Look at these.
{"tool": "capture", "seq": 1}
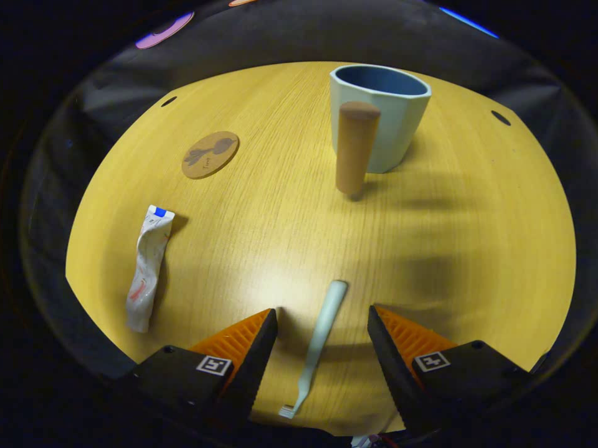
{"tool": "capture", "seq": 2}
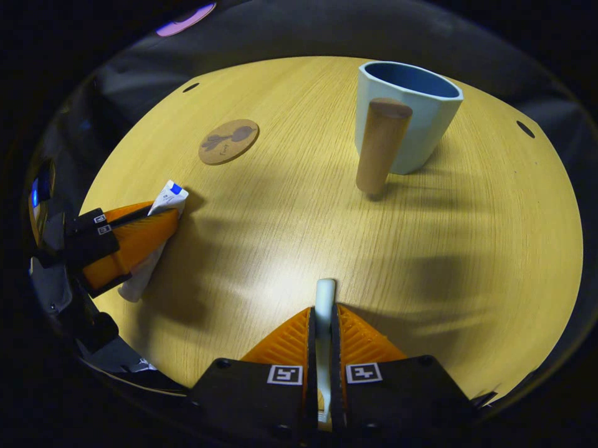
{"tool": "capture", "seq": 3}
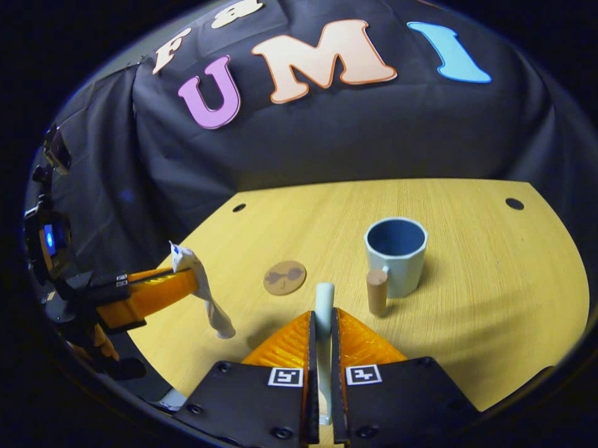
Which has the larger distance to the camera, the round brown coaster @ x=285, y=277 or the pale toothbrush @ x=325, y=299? the round brown coaster
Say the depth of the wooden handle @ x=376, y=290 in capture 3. 18.1 cm
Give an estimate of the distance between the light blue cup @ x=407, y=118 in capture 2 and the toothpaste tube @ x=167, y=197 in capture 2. 20.9 cm
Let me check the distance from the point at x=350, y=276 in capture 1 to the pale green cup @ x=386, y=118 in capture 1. 13.7 cm
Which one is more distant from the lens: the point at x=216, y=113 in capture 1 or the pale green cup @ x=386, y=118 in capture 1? the point at x=216, y=113 in capture 1
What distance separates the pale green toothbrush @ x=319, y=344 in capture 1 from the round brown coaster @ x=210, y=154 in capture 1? 25.3 cm
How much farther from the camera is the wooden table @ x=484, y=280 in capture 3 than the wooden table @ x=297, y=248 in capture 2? 3.2 cm
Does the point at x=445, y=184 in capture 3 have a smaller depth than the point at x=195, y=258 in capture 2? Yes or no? no
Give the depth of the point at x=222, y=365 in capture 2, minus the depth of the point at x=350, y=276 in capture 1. -8.6 cm
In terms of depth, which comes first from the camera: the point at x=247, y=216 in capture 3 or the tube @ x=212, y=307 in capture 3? the tube @ x=212, y=307 in capture 3
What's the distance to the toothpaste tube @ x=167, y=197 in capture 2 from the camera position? 16.9 cm
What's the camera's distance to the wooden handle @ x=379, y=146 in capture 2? 9.4 cm
